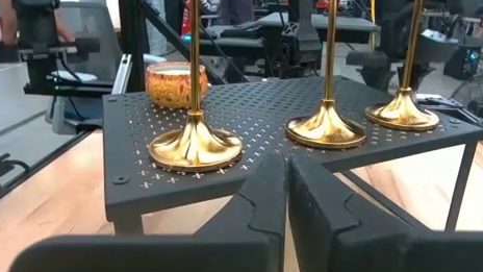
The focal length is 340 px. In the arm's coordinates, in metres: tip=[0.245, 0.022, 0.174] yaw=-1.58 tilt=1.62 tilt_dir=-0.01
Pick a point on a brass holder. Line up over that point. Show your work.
Brass holder: at (400, 116)
Spot straight below the gripper: below the picture
Gap right in the picture ≈ 0.124 m
Gap up in the picture ≈ 0.192 m
Picture right, in the arm's axes = (cos(yaw), sin(yaw)) = (cos(-1.58), sin(-1.58)) = (-0.009, -1.000)
Picture up, in the arm's axes = (-sin(yaw), cos(yaw)) = (1.000, -0.009)
Move = gap right × picture right + gap up × picture up = 0.124 × (-0.009, -1.000) + 0.192 × (1.000, -0.009) = (0.191, -0.126) m
Target = tip + move = (0.245, 0.022) + (0.191, -0.126) = (0.436, -0.104) m
Distance to move = √(0.191² + (-0.126)²) = 0.229 m
Lined up before moving (within 0.02 m)? 0.229 ≥ 0.02, so no
